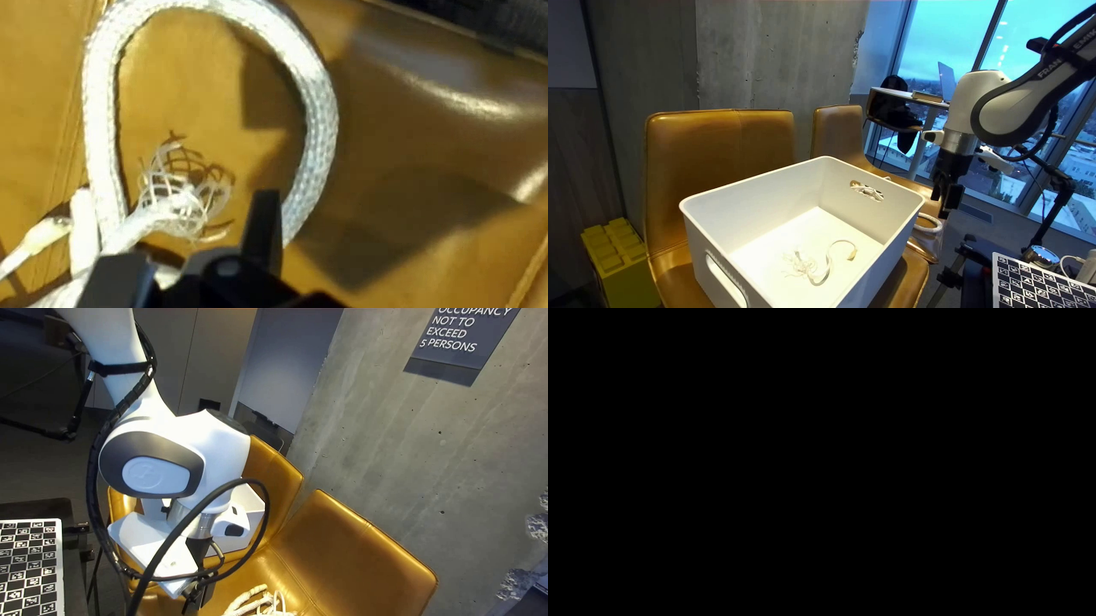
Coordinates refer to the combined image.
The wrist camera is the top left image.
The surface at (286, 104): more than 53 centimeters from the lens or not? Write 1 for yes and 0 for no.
0
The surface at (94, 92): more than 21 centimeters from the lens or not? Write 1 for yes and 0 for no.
1
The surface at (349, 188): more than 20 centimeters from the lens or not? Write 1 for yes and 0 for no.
1
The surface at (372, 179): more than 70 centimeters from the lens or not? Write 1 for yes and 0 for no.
0
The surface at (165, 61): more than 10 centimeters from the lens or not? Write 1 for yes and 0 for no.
1
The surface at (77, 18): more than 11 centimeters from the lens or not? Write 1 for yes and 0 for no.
1
